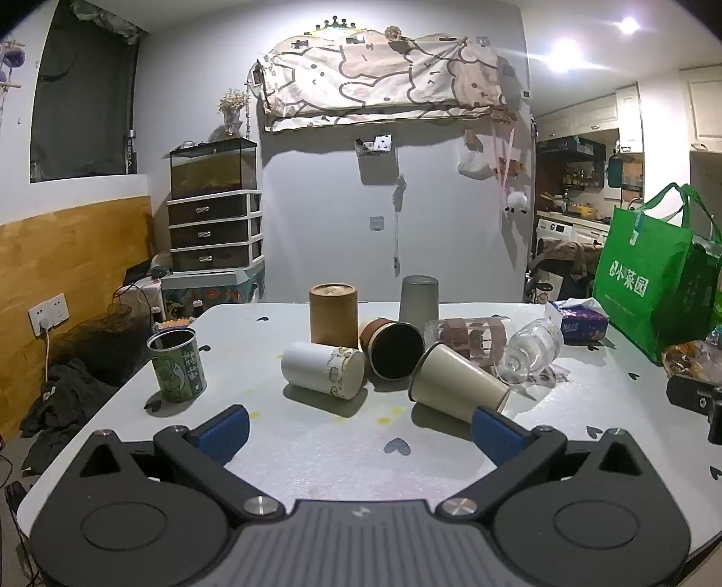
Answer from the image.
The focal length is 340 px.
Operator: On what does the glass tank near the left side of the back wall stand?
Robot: The glass tank stands on top of a stack of dark-fronted drawers.
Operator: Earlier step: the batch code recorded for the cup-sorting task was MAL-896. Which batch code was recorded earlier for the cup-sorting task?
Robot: The batch code recorded earlier was MAL-896.
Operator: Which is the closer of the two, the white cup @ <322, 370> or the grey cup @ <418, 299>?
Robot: Going with the white cup.
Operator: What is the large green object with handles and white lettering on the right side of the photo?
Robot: A shopping bag
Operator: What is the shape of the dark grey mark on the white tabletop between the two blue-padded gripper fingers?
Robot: A heart
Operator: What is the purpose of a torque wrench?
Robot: A torque wrench is used to tighten a fastener to a specified torque.
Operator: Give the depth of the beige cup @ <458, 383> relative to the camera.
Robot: Around 34.6 cm.
